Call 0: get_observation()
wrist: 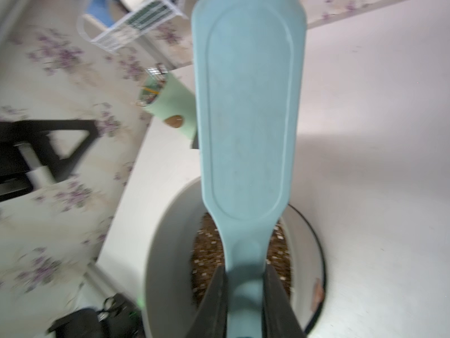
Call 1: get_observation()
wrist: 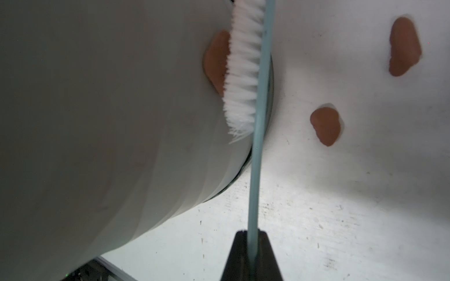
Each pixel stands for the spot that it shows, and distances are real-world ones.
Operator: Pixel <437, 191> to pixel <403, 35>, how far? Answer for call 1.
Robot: 9.6 centimeters
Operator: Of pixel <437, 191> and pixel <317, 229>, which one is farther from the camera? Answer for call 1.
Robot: Pixel <317, 229>
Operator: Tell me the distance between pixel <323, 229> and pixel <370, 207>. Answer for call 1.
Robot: 3.8 centimeters
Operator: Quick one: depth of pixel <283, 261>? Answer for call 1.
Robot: 17.0 centimeters
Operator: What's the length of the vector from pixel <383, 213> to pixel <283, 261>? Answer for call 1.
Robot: 8.9 centimeters
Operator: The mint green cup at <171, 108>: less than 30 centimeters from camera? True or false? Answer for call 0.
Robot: False
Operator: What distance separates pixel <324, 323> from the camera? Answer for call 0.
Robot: 25.2 centimeters
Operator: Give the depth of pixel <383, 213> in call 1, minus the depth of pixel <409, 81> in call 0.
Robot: -15.1 centimeters
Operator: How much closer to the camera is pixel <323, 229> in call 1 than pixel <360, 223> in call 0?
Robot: 11.1 centimeters
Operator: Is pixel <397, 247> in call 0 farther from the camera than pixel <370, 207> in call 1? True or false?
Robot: True
